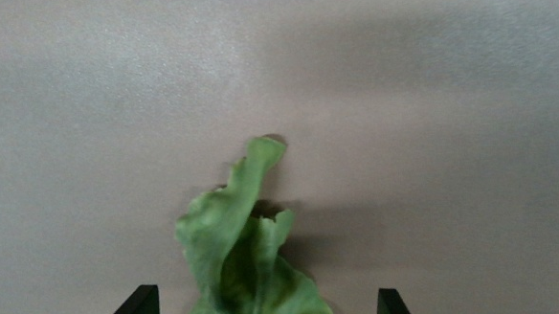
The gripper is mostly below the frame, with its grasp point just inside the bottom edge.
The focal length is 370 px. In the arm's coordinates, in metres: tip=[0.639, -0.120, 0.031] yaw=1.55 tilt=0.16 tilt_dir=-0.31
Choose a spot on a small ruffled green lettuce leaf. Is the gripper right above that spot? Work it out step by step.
Small ruffled green lettuce leaf: pixel (260, 312)
Going straight down, the gripper lands at: (271, 293)
Gap right in the image ≈ -0.004 m
Gap up in the image ≈ -0.006 m
Image right, in the arm's axes = (cos(yaw), sin(yaw)) = (cos(1.55), sin(1.55)) = (0.021, 1.000)
Image up, in the arm's axes = (-sin(yaw), cos(yaw)) = (-1.000, 0.021)
Move = gap right × image right + gap up × image up = -0.004 × (0.021, 1.000) + (-0.006) × (-1.000, 0.021) = (0.006, -0.004) m
Goal = tip + move = (0.639, -0.120) + (0.006, -0.004) = (0.645, -0.124) m
Length of the move = √(0.006² + (-0.004)²) = 0.007 m
Lined up (within 0.02 m)? 0.007 < 0.02, so yes
